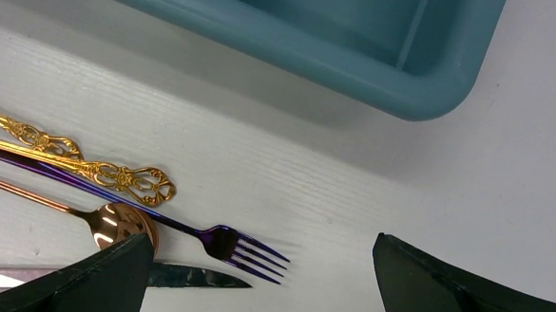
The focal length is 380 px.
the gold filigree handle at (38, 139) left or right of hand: left
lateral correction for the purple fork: left
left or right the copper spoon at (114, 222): left
